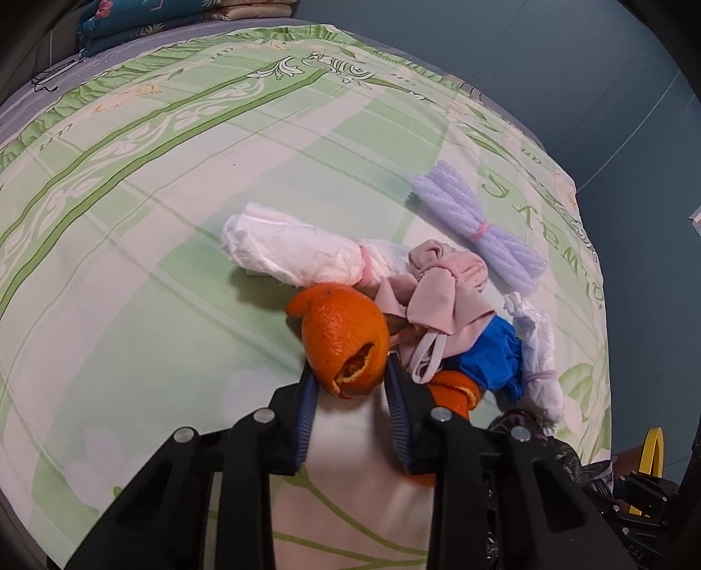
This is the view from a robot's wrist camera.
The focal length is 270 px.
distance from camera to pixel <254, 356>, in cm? Approximately 12.7cm.
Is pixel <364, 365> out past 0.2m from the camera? nope
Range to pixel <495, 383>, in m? It's about 0.120m away.
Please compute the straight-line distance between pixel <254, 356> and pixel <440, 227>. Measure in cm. It's about 19.0cm.
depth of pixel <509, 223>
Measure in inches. 11.2in or so.
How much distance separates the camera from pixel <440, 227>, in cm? Estimated at 23.0cm.
